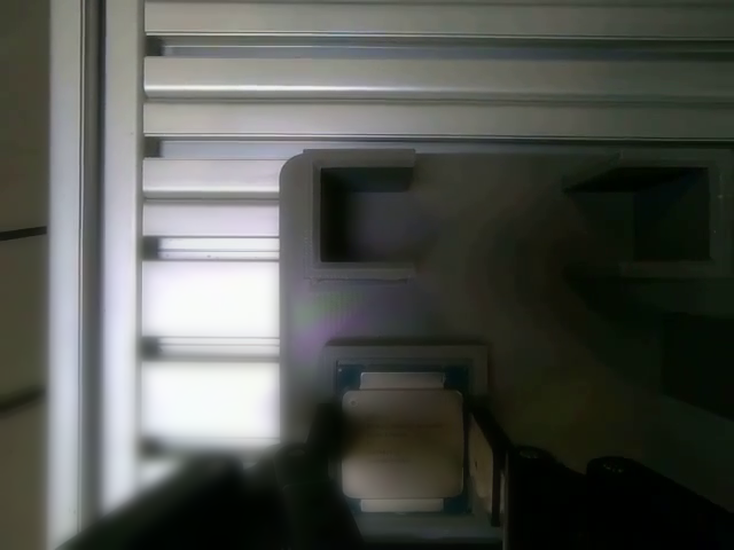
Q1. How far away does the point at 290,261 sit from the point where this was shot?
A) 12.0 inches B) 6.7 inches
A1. B

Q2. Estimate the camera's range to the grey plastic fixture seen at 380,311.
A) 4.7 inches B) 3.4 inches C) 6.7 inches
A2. C

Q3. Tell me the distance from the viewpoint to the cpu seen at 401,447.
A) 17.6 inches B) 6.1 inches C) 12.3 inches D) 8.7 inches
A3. B

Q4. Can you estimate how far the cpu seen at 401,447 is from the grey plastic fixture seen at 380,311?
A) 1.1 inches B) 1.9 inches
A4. B

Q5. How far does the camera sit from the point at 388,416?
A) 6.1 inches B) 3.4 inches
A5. A

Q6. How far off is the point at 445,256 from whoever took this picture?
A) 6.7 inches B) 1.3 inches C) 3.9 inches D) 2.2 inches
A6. A

